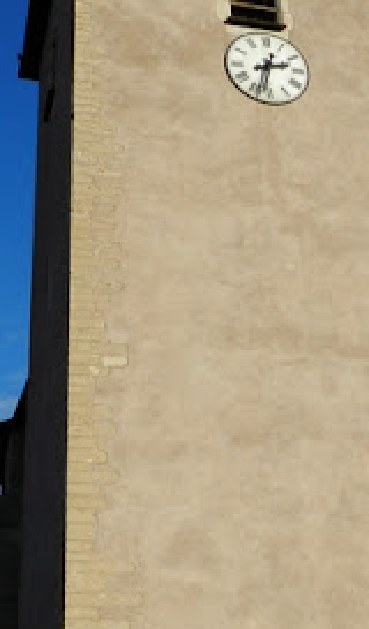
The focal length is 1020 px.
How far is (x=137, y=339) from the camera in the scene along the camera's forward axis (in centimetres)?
923

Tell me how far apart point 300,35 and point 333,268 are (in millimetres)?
2936

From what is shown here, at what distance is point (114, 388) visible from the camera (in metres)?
8.97

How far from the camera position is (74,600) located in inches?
320

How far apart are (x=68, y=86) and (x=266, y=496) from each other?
16.2ft

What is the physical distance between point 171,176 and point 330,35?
9.27 feet

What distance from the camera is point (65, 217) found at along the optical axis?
10192 millimetres

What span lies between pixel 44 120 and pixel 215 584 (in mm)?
7403

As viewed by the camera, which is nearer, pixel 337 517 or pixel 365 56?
pixel 337 517

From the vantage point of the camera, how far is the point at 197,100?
10529 mm

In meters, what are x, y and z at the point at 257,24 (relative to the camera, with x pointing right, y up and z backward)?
(0.80, 3.21, -11.22)

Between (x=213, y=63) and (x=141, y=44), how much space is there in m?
0.78

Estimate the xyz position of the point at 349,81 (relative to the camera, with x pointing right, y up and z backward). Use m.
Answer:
(1.81, 2.56, -11.14)

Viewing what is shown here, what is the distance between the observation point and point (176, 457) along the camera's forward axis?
348 inches

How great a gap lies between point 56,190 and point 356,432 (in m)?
4.49

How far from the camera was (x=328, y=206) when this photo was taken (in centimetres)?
1034

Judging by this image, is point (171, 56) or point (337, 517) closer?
point (337, 517)

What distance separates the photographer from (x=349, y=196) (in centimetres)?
1045

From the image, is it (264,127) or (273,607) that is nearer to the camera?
(273,607)

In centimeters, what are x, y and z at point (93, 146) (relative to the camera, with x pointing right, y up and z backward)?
(-89, 165, -1001)

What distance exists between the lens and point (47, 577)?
9.37m
